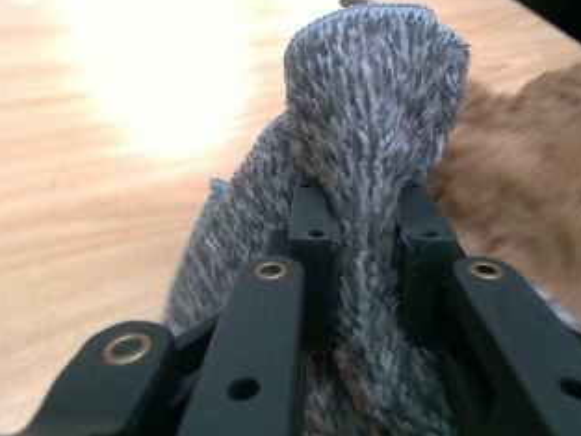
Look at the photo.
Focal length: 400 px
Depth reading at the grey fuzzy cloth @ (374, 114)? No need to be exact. Close to 4 inches.
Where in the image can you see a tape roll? I can't tell, because I don't see any tape roll.
